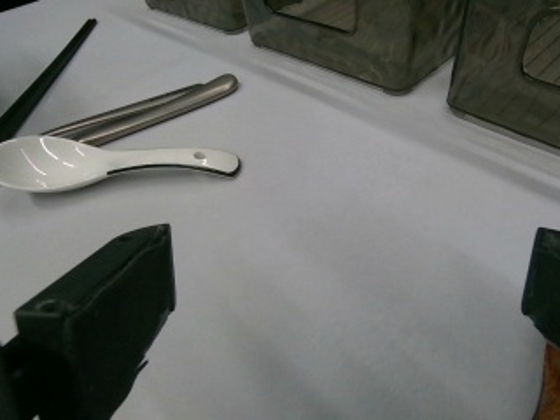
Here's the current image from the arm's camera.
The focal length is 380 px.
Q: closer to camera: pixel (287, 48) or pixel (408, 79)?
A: Should be pixel (408, 79).
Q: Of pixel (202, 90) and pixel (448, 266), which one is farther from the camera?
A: Pixel (202, 90) lies farther out.
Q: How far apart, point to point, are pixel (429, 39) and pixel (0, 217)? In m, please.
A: It comes to 0.260 m.
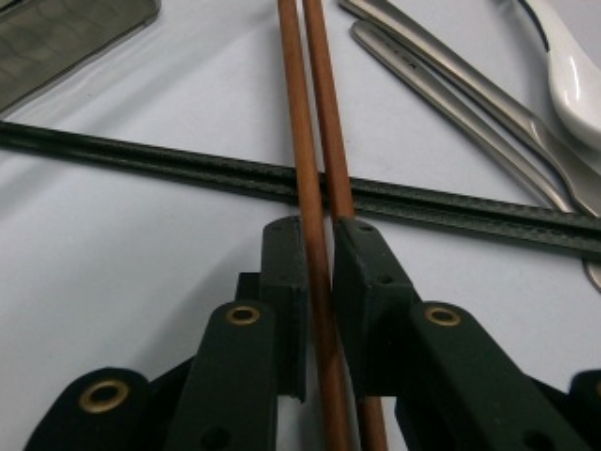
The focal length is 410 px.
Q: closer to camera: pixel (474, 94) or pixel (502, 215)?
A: Should be pixel (502, 215).
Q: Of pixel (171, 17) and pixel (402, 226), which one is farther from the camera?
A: Pixel (171, 17) lies farther out.
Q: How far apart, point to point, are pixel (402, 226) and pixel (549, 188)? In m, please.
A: It comes to 0.057 m.
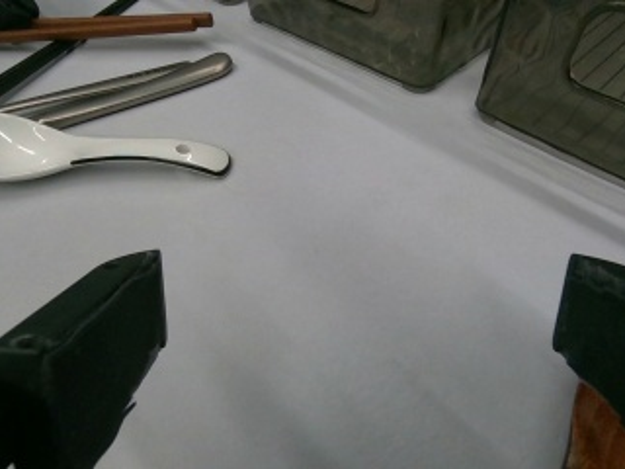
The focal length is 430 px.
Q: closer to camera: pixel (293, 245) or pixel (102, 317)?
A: Should be pixel (102, 317).
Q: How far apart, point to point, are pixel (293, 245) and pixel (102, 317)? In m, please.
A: It comes to 0.104 m.
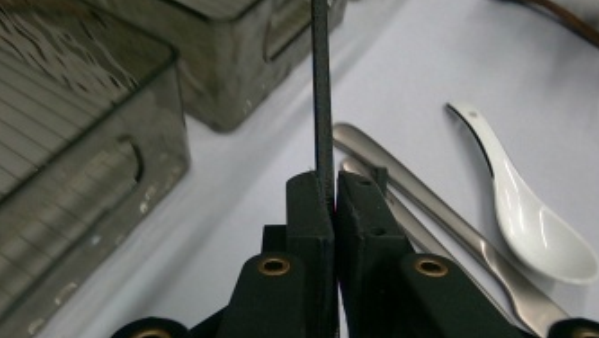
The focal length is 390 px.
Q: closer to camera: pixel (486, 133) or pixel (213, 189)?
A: Should be pixel (213, 189).
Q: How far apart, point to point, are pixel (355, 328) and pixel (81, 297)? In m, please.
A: It comes to 0.142 m.
